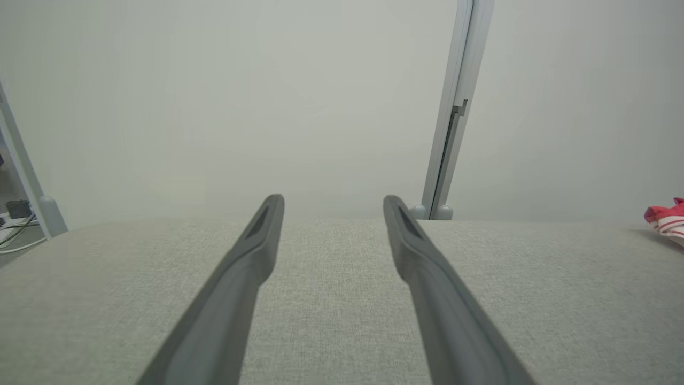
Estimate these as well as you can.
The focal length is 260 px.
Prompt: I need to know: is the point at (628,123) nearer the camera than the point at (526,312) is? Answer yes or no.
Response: no

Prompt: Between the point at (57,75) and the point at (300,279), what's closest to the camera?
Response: the point at (300,279)

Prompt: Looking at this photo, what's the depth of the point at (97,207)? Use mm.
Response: 678 millimeters

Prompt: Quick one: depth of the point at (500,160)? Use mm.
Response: 630 millimeters

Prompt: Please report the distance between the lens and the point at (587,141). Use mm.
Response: 609 millimeters

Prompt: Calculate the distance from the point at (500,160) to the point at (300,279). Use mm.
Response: 586 millimeters

